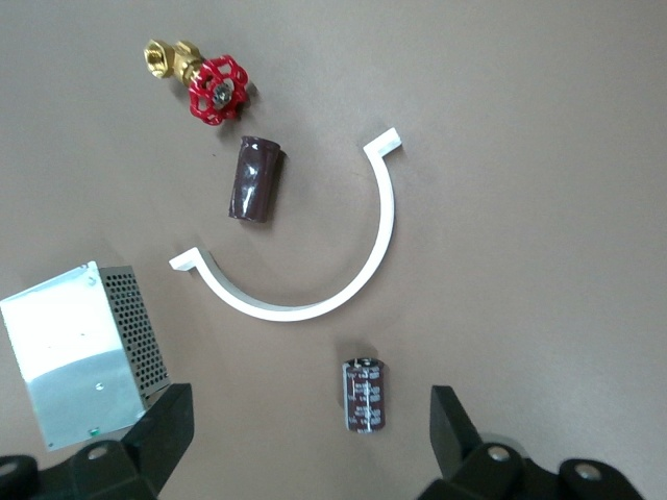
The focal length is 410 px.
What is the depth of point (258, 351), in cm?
32.7
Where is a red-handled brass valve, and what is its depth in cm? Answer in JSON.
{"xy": [213, 84], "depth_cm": 28.2}
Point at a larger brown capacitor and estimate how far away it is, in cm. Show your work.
Location: (255, 179)
Endpoints: (246, 220), (262, 138)
Apparent size = sqrt((262 - 246)**2 + (220 - 138)**2) = 84 px
Actual size ~ 6.1 cm
Depth = focal length * actual size / apparent size = 410 * 6.1 / 84 = 29.8 cm
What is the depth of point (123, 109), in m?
0.344
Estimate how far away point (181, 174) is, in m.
0.336
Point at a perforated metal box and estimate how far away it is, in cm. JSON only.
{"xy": [82, 349], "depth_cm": 31.4}
